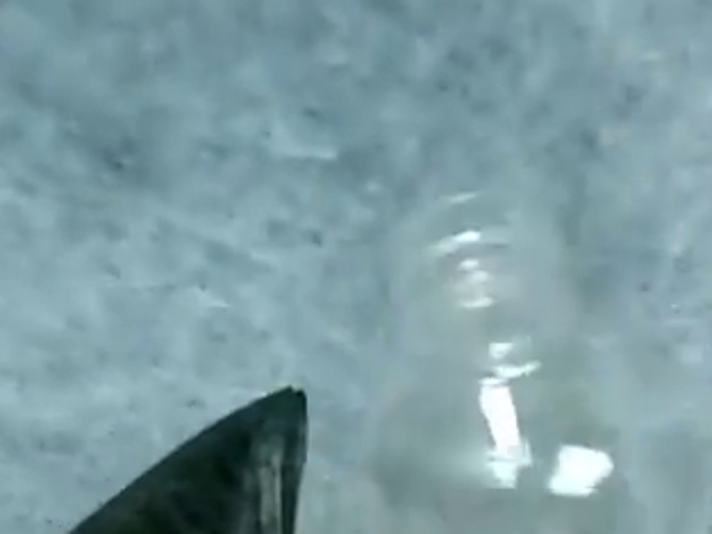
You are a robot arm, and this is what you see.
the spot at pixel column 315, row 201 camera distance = 13.2 cm
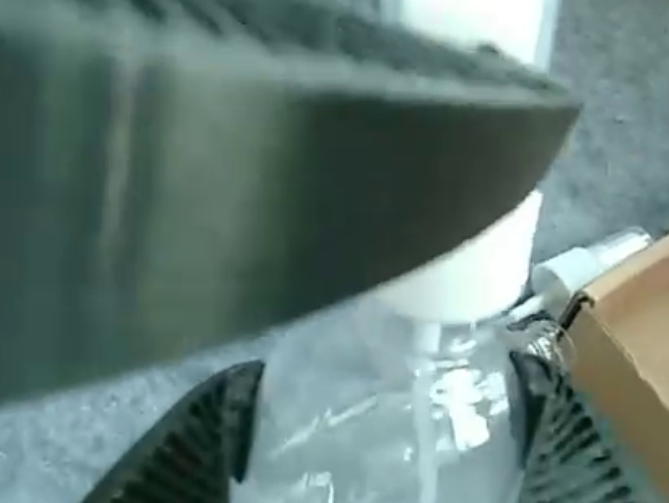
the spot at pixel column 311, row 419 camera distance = 11.2 cm
